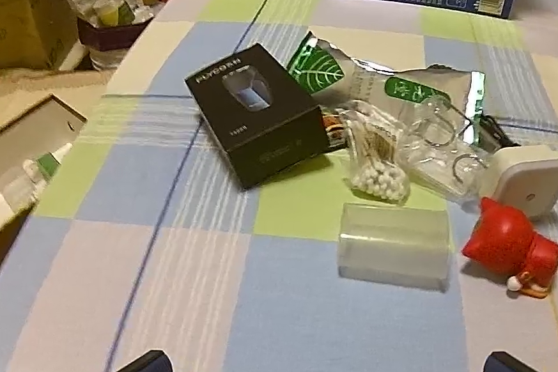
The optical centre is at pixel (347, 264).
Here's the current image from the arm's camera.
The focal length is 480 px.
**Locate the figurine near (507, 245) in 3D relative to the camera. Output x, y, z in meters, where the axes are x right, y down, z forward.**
(0.118, 0.004, 0.303)

